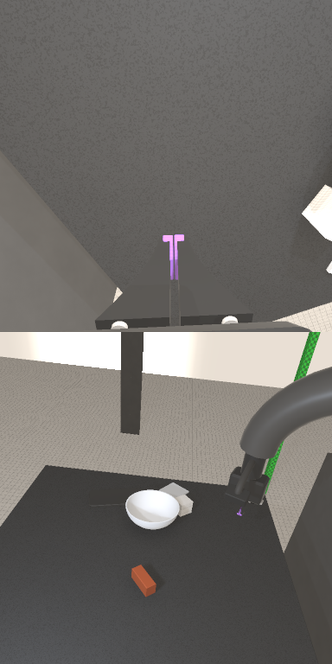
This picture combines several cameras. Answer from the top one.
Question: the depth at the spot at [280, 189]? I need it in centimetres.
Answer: About 21.9 centimetres.

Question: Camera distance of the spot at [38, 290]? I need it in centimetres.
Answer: About 35.6 centimetres.

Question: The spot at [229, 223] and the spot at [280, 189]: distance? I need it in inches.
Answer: About 2.6 inches.

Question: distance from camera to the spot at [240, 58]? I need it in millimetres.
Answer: About 174 millimetres.

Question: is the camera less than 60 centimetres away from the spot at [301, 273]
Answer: Yes.

